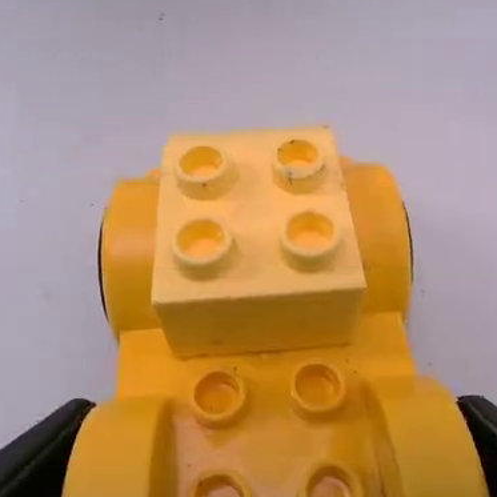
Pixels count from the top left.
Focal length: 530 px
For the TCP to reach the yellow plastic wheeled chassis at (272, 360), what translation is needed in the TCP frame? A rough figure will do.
0.00 metres left; 0.02 metres up; 0.00 metres back
